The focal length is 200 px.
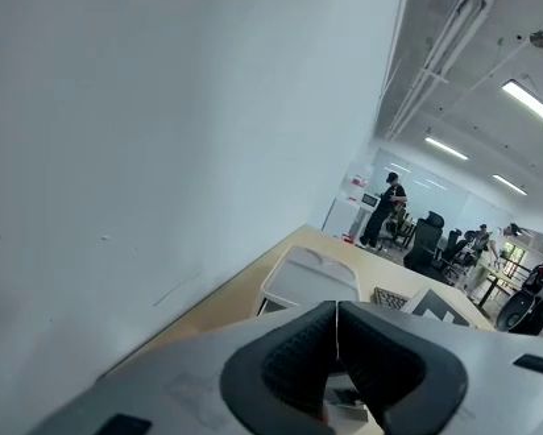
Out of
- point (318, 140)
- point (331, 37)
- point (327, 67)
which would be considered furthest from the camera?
point (318, 140)

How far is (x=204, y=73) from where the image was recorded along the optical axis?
0.182 meters

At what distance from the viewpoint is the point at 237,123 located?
26.9 cm

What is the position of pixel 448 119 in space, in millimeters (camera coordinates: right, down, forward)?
(3954, -2322, 3070)

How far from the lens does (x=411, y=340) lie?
0.056 meters

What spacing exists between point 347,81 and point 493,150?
5.346 m

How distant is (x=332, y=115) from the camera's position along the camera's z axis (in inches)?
25.00

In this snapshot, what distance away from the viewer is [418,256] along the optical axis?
1.838 metres

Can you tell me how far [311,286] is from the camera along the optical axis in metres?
0.388

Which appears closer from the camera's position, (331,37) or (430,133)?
(331,37)

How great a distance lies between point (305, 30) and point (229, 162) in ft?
0.849

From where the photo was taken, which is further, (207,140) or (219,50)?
(207,140)

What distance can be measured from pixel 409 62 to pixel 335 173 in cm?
263.4

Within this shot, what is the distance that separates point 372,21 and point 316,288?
884mm

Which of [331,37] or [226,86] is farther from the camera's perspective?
[331,37]

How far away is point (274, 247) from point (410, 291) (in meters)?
0.556

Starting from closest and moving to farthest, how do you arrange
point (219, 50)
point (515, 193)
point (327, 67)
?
point (219, 50), point (327, 67), point (515, 193)

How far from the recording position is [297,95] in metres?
0.362

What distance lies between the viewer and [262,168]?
0.396m

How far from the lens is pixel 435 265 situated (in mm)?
1971

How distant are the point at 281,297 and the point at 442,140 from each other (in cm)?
518.3

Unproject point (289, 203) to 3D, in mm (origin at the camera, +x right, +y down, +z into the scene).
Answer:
(57, -45, 659)

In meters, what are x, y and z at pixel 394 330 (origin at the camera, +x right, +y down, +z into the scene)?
(0.047, 0.048, 0.065)
